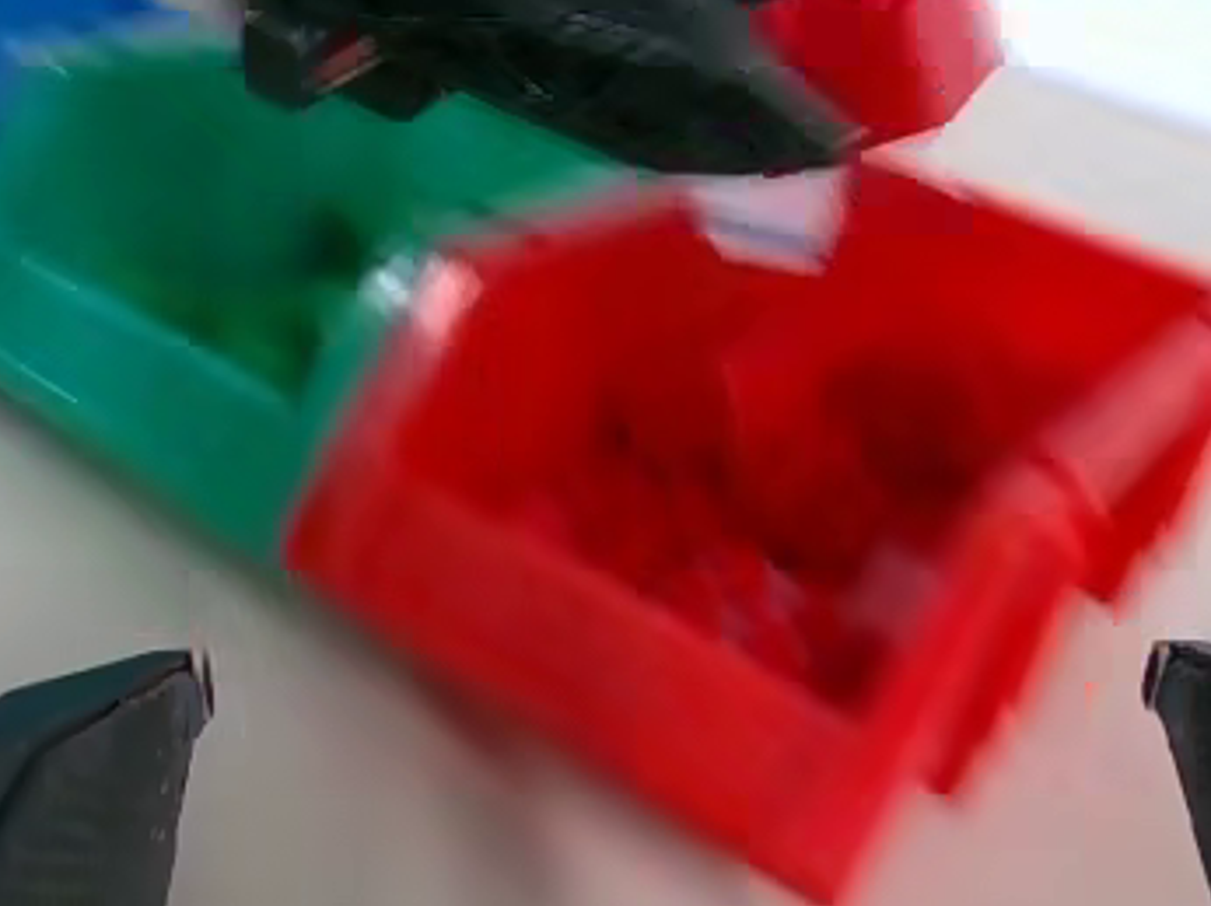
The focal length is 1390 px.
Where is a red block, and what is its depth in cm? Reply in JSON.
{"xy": [631, 487], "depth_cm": 30.1}
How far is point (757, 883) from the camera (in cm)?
23.7
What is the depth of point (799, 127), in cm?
19.6
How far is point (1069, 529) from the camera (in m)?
0.220
